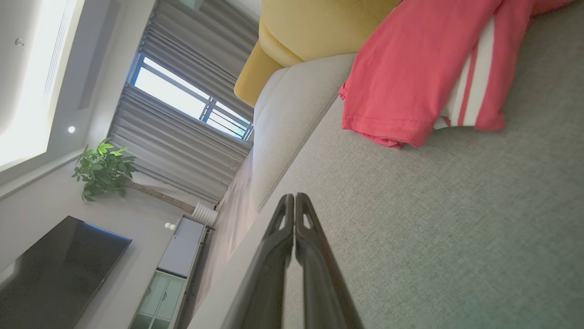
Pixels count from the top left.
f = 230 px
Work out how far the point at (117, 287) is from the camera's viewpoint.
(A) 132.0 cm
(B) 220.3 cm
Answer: B
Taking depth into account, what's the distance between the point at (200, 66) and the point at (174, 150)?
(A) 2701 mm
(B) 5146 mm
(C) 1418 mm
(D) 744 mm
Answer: C
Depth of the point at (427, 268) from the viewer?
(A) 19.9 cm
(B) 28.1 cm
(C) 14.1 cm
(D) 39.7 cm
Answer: C
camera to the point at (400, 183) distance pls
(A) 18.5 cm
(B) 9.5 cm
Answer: A
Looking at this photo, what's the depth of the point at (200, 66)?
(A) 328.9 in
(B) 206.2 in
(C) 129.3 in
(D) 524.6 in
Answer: C
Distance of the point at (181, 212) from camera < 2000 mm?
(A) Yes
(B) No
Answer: B
